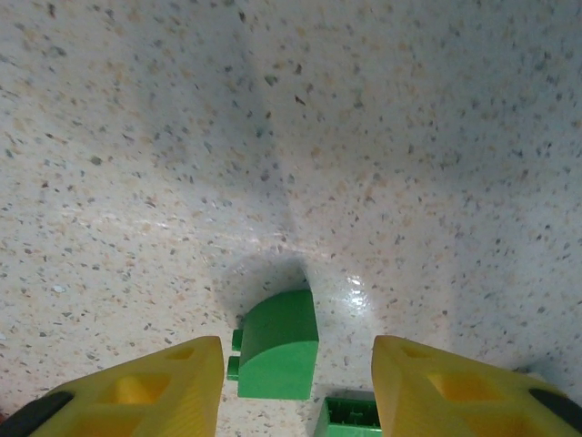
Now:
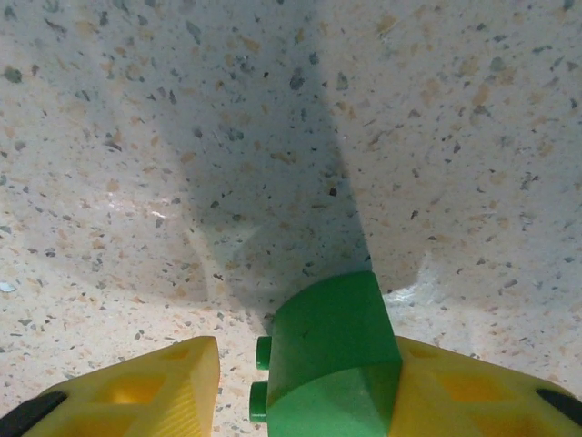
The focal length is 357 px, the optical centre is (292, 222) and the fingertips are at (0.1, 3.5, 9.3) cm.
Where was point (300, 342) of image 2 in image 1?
[260, 334]
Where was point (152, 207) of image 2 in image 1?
[169, 241]
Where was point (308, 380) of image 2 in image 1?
[265, 350]
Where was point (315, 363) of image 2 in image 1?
[269, 344]
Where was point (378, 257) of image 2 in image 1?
[311, 280]
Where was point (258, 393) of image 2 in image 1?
[233, 364]
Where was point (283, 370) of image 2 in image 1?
[249, 350]
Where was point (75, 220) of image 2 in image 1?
[117, 247]
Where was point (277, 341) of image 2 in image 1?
[246, 334]
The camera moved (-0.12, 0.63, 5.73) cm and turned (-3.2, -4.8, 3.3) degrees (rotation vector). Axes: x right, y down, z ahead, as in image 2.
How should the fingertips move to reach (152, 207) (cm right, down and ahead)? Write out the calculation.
Same point in image 1: (169, 241)
Lens distortion: small
With the camera's turn undone = (169, 241) rotated by (3.2, 4.8, -3.3) degrees = (202, 227)
Shift in x = 202 − 152 = 50 px
Pixels from centre = 202 − 292 = -90 px
Depth = (focal length × move right − pixels from centre × move ahead) ÷ shift = (357 × (-0.12) − (-90) × 5.73) ÷ 50 = (-42.84 − (-515.7)) ÷ 50 = 472.86 ÷ 50 = 9.5 cm
Right of the camera = (x − centre x) × depth ÷ focal length = (152 − 292) × 9.5 ÷ 357 = -3.7 cm
Down from the camera = (y − centre y) × depth ÷ focal length = (207 − 222) × 9.5 ÷ 357 = -0.4 cm
From the fingertips = (right, down, depth) − fingertips = (-3.7, -0.4, 9.5) − (0.1, 3.5, 9.3) = (-3.8, -3.9, 0.2) cm
Between the fingers? no
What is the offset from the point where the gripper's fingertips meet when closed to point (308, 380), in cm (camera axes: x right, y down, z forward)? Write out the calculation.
Same point in image 1: (265, 350)
Lens distortion: small
With the camera's turn undone = (265, 350) rotated by (3.2, 4.8, -3.3) degrees = (302, 328)
Shift in y = 328 − 380 = -52 px
Pixels from centre = 328 − 222 = 106 px
Depth = (focal length × move down − pixels from centre × move ahead) ÷ shift = (357 × 0.63 − 106 × 5.73) ÷ (-52) = (224.91 − 607.38) ÷ (-52) = -382.47 ÷ (-52) = 7.4 cm
Right of the camera = (x − centre x) × depth ÷ focal length = (308 − 292) × 7.4 ÷ 357 = 0.3 cm
Down from the camera = (y − centre y) × depth ÷ focal length = (380 − 222) × 7.4 ÷ 357 = 3.3 cm
From the fingertips = (right, down, depth) − fingertips = (0.3, 3.3, 7.4) − (0.1, 3.5, 9.3) = (0.2, -0.2, -1.9) cm
Between the fingers? maybe
